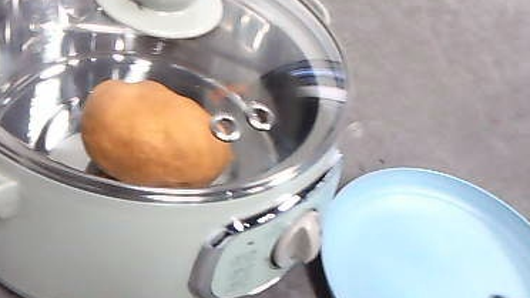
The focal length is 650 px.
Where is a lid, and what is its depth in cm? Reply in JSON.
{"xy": [50, 13], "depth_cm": 40.0}
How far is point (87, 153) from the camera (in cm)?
40.0
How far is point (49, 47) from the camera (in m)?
0.41
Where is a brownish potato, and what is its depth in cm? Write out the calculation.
Pixel: (146, 134)
Opposite edges: (81, 130), (212, 135)
Span in the image = √((212 - 81)² + (135 - 130)²) = 131 px
Actual span ≈ 7.9 cm
Depth = focal length × actual span / span in the image = 650 × 7.9 / 131 = 39.2 cm
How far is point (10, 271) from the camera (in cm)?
35.9
